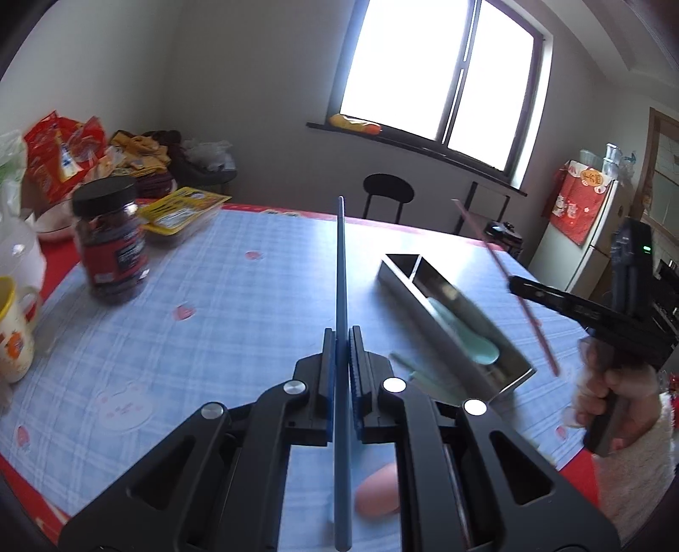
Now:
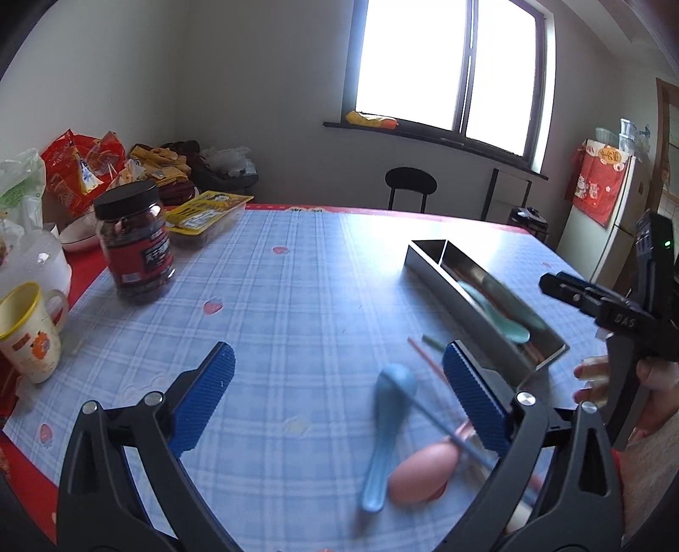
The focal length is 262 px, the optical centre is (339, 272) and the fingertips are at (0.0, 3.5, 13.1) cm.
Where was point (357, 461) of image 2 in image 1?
[326, 475]
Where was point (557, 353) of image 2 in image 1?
[524, 375]
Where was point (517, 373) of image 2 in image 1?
[482, 394]
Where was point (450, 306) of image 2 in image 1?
[419, 323]
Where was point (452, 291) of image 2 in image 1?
[421, 309]
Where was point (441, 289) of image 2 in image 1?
[411, 306]
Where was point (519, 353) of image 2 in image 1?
[484, 374]
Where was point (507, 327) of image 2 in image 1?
[474, 348]
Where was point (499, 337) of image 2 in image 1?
[465, 358]
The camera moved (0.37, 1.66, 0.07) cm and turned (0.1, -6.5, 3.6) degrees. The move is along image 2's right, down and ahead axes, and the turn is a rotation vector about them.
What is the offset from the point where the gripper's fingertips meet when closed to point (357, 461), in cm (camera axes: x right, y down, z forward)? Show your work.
Same point in image 1: (326, 475)
Lens distortion: too large to triangulate
Depth ≈ 16.0 cm
Right of the camera ≈ 1.4 cm
Down from the camera ≈ 14.3 cm
From the fingertips = (right, down, depth) − fingertips = (1.4, 14.3, 16.0) − (0.0, 3.5, 13.1) = (1.4, 10.8, 2.9) cm
Is that point where the fingertips would close? no
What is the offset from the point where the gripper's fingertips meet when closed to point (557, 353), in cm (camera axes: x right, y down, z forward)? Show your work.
Same point in image 1: (524, 375)
Lens distortion: too large to triangulate
Depth ≈ 21.0 cm
Right of the camera ≈ 24.8 cm
Down from the camera ≈ 9.2 cm
From the fingertips = (right, down, depth) − fingertips = (24.8, 9.2, 21.0) − (0.0, 3.5, 13.1) = (24.8, 5.7, 7.9) cm
Is that point where the fingertips would close? no
